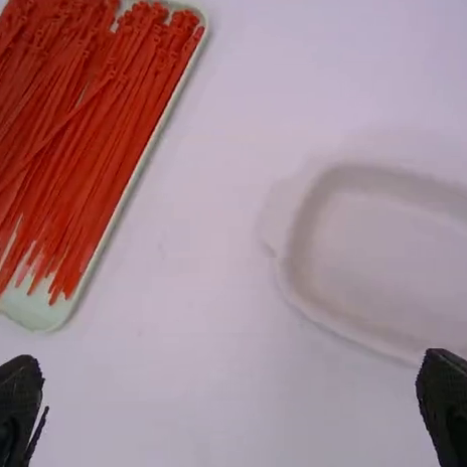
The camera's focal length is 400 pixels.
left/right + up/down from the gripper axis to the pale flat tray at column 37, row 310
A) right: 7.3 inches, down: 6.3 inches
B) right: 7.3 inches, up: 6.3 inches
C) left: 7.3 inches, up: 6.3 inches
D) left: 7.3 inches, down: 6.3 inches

D

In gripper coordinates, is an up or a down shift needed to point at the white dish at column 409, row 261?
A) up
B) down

B

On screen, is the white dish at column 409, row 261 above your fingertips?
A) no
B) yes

B

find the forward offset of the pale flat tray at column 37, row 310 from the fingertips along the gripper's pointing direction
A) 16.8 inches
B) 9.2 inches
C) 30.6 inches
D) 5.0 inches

B

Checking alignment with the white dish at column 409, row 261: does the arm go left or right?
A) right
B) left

A

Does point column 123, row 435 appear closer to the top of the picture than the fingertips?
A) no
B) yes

A

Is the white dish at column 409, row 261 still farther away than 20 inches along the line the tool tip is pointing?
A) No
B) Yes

A

